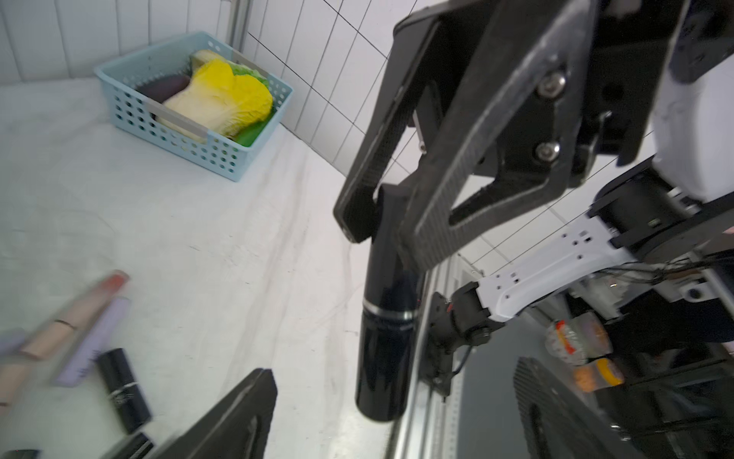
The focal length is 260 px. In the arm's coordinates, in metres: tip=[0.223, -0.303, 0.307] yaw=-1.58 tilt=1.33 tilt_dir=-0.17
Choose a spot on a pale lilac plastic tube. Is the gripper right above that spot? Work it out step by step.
Pale lilac plastic tube: at (93, 346)
Spot straight below the gripper: (368, 384)
Offset right in the picture ~ -0.157 m
Offset up in the picture ~ 0.077 m
Picture right, in the arm's axes = (cos(yaw), sin(yaw)) = (cos(-1.58), sin(-1.58)) = (-0.009, -1.000)
Picture up, in the arm's axes = (-sin(yaw), cos(yaw)) = (1.000, -0.009)
Move = offset right * picture right + offset up * picture up = -0.157 * (-0.009, -1.000) + 0.077 * (1.000, -0.009) = (0.078, 0.156) m
Goal = tip + move = (0.223, -0.303) + (0.078, 0.156) = (0.301, -0.147) m
Distance to move = sqrt(0.078**2 + 0.156**2) = 0.174 m
Lined up (within 0.02 m)? 0.174 >= 0.02, so no
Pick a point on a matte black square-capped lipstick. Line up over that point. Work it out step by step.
Matte black square-capped lipstick: at (126, 396)
Spot straight below the gripper: (368, 384)
Offset right in the picture ~ -0.109 m
Offset up in the picture ~ 0.043 m (as if seen from straight overhead; perspective puts the point's pixel below the landing spot)
Picture right, in the arm's axes = (cos(yaw), sin(yaw)) = (cos(-1.58), sin(-1.58)) = (-0.009, -1.000)
Picture up, in the arm's axes = (-sin(yaw), cos(yaw)) = (1.000, -0.009)
Move = offset right * picture right + offset up * picture up = -0.109 * (-0.009, -1.000) + 0.043 * (1.000, -0.009) = (0.044, 0.109) m
Goal = tip + move = (0.223, -0.303) + (0.044, 0.109) = (0.267, -0.194) m
Distance to move = sqrt(0.044**2 + 0.109**2) = 0.118 m
Lined up before the move (within 0.02 m)? 0.118 >= 0.02, so no
